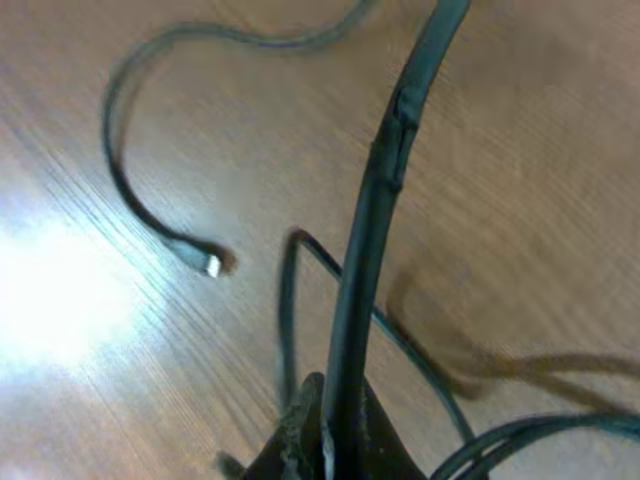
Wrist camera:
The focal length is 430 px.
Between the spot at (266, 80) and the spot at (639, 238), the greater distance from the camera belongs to the spot at (266, 80).
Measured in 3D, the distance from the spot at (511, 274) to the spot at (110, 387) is 26 centimetres.
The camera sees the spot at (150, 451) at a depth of 28 centimetres.
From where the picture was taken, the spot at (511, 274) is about 20 centimetres away.
